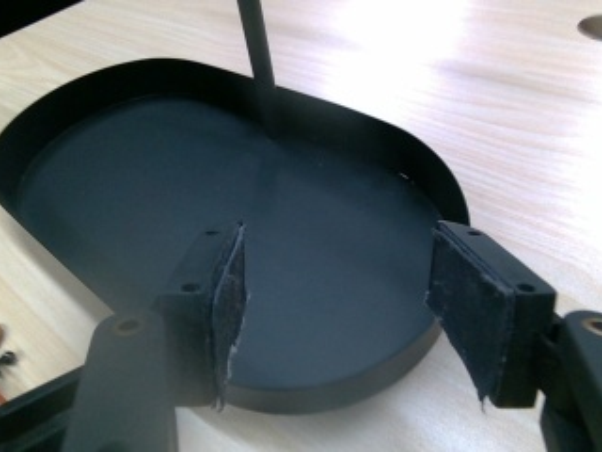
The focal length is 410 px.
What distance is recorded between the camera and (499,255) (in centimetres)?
8.3

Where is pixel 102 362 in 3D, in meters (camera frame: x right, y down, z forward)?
(-0.029, 0.020, 0.060)

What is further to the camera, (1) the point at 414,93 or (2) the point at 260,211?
(1) the point at 414,93

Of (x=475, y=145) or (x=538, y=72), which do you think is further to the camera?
(x=538, y=72)

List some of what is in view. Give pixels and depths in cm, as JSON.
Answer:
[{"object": "tray", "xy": [187, 170], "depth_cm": 25.8}]

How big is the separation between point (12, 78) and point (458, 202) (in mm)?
412

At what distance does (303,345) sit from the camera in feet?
0.571

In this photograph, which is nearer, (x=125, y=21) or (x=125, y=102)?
(x=125, y=102)

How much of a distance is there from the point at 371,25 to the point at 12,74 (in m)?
0.340

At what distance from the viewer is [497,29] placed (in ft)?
1.101

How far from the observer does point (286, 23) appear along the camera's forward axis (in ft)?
1.293

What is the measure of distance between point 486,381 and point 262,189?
17.8cm

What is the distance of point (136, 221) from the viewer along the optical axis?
9.20 inches

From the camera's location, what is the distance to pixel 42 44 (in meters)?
0.423

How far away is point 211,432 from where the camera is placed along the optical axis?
159 millimetres

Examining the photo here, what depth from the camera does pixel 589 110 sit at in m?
0.257

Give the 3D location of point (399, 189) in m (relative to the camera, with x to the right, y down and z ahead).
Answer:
(0.054, -0.020, 0.224)

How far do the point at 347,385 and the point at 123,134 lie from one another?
0.242 meters
